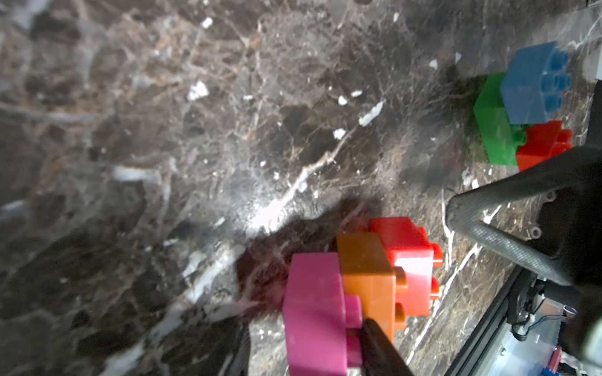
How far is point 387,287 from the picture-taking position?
0.092m

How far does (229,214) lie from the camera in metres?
0.089

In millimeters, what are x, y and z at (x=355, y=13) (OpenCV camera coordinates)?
(23, -69, 106)

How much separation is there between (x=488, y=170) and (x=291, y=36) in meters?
0.213

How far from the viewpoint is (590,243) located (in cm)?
12.6

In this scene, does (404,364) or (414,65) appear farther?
(414,65)

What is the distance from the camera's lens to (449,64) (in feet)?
0.510

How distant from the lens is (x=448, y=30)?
149mm

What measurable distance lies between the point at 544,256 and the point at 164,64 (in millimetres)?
183

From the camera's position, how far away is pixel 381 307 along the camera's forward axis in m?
0.093

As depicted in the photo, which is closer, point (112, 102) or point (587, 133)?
point (112, 102)

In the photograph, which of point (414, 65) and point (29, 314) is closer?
point (29, 314)

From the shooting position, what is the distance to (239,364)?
0.265ft

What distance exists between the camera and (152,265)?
0.077 m

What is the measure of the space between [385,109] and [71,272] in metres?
0.132

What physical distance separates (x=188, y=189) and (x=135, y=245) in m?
0.021

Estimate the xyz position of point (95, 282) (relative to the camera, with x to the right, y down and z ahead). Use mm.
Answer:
(-56, 24, 69)

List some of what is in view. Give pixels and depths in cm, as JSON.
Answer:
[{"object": "orange-red brick", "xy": [406, 256], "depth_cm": 10.7}, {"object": "green bar", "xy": [492, 131], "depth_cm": 19.0}, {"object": "blue brick", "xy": [531, 84], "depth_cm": 14.7}, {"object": "brown-orange brick", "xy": [366, 272], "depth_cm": 9.2}, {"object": "pink brick", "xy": [315, 319], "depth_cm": 8.0}, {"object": "red brick", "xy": [544, 143], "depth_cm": 18.7}]
